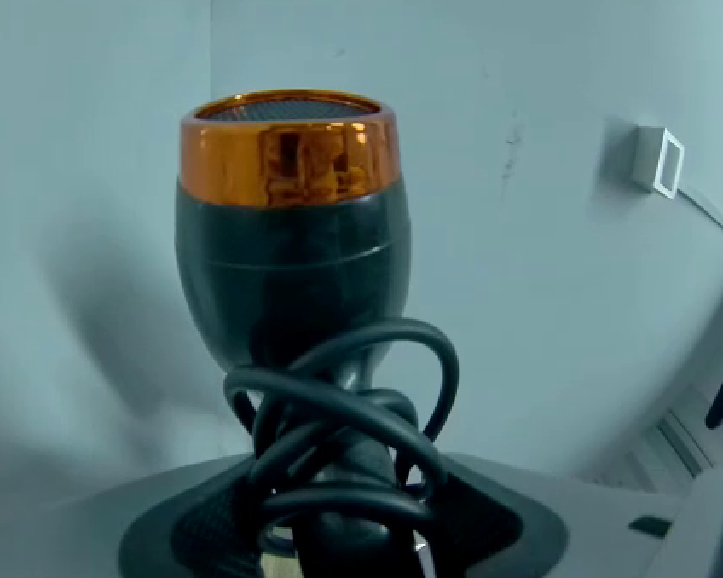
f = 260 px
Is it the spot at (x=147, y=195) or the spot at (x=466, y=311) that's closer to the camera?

spot at (x=147, y=195)

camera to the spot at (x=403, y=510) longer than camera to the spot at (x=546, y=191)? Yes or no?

No

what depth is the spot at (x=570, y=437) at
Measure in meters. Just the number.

0.616

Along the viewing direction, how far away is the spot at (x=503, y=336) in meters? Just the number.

0.384

